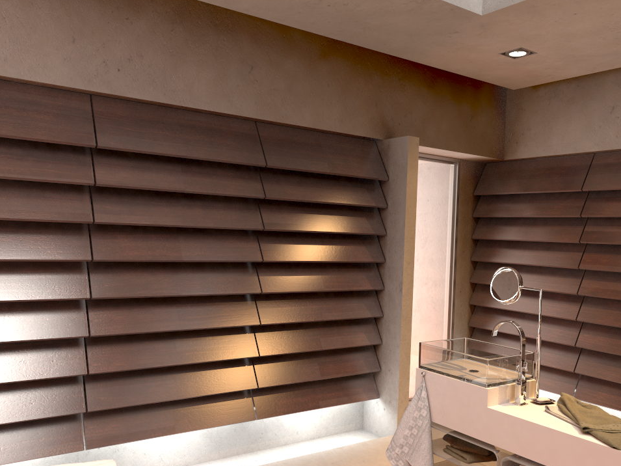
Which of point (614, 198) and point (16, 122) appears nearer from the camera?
point (16, 122)

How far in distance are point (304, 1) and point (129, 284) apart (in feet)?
5.63

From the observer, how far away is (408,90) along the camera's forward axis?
4192 mm

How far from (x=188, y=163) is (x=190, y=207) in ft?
0.83

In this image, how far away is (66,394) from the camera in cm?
286

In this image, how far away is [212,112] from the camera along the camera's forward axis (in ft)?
11.0

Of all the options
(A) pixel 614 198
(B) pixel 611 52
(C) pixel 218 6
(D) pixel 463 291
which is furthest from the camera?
(D) pixel 463 291

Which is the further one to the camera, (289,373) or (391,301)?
(391,301)

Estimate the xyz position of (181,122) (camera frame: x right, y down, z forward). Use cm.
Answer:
(-72, -62, 324)

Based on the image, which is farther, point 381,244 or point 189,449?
point 381,244

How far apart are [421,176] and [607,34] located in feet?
5.77

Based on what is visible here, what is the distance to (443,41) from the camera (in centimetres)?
347

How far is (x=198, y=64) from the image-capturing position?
128 inches

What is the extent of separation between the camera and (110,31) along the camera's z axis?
298 centimetres

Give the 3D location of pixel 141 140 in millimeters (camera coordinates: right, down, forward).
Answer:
(-888, -483, 3033)

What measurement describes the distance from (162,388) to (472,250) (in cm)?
299

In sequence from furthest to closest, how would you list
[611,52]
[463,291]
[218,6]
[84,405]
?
[463,291], [611,52], [218,6], [84,405]

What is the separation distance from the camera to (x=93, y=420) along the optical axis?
2.96 metres

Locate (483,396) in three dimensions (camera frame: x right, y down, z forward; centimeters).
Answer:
(75, 71, 248)

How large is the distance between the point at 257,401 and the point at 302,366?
364 millimetres

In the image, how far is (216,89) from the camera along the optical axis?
3323 mm

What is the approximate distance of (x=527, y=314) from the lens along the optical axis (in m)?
4.63

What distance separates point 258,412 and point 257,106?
184cm
